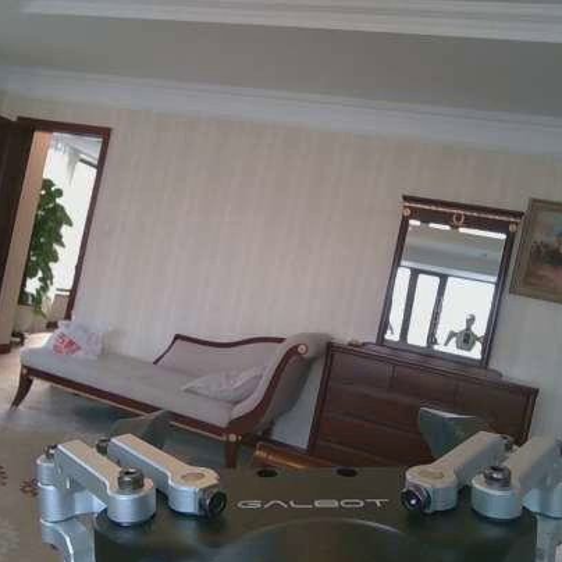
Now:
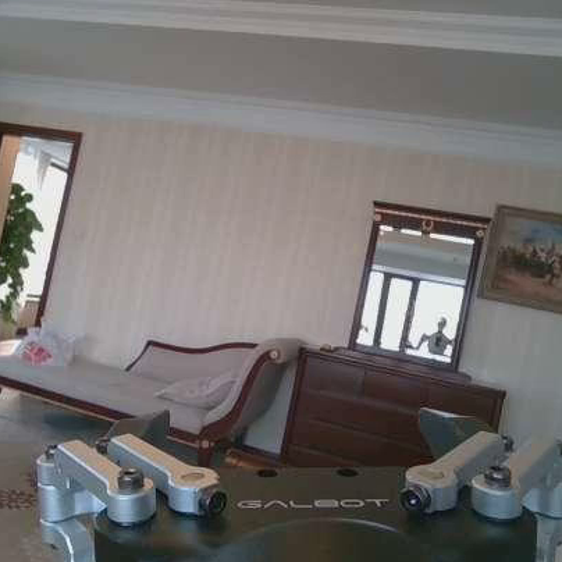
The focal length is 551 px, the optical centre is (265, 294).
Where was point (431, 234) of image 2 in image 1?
[462, 228]
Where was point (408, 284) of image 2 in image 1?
[435, 280]
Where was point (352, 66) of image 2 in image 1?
[383, 58]
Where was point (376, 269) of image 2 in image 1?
[404, 265]
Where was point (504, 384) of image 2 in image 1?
[536, 382]
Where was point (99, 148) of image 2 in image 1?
[128, 143]
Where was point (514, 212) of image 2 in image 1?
[547, 206]
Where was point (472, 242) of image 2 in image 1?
[504, 237]
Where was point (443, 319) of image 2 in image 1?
[471, 315]
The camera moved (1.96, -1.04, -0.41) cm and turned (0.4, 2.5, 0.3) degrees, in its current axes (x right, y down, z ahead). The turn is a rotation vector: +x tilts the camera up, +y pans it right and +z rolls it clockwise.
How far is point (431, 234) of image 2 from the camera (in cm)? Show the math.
Same point in image 1: (462, 228)
Lens distortion: small
With the camera's turn undone = (462, 228) rotated by (-0.4, -2.5, -0.3) degrees = (435, 232)
Disparity in x = 435 - 431 = 4 px, too small to triangulate
Depth ≈ 343.4 cm
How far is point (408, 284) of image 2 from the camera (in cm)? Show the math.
Same point in image 1: (435, 280)
Lens distortion: small
With the camera's turn undone = (435, 280) rotated by (-0.4, -2.5, -0.3) degrees = (409, 283)
Disparity in x = 409 - 408 = 1 px, too small to triangulate
Depth ≈ 344.7 cm
